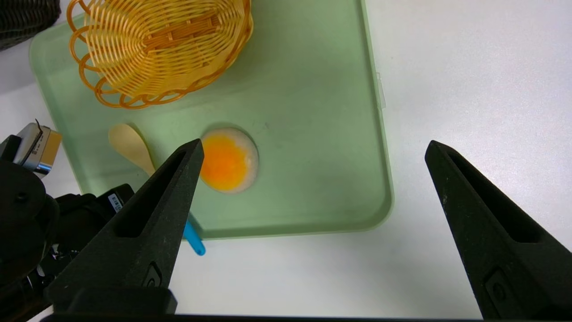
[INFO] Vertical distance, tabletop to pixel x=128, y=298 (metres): 0.235
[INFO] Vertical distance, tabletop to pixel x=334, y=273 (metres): 0.000
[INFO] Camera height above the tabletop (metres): 0.270
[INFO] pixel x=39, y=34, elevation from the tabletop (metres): 0.016
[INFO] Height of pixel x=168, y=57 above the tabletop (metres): 0.019
